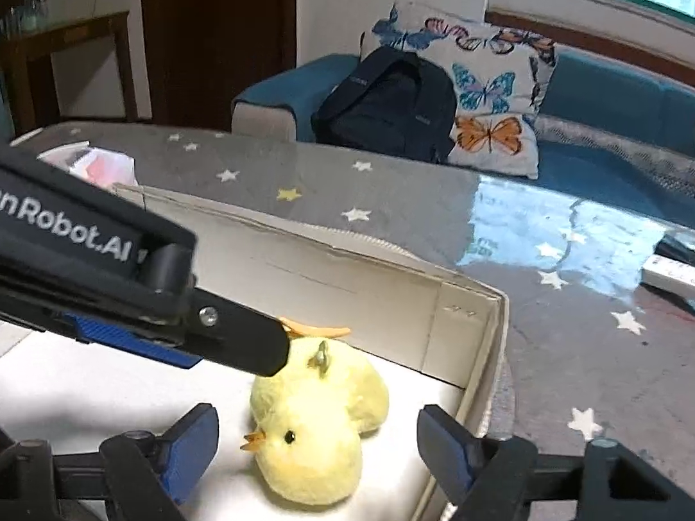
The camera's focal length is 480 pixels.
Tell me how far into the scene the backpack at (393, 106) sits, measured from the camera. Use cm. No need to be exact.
128 centimeters
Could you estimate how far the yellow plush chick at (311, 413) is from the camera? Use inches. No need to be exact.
8 inches
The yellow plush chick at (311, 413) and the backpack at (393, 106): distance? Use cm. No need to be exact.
125 centimeters
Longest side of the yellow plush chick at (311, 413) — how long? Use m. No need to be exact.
0.08 meters
